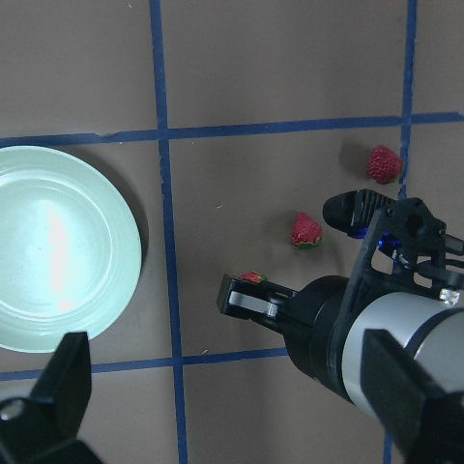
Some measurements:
How far are the tips of the gripper jaws from the small red strawberry near (385, 166) in centimeters?
33.1 centimeters

In this image, how far are the gripper's fingertips from the plate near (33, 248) in centimeters?
32.8 centimeters

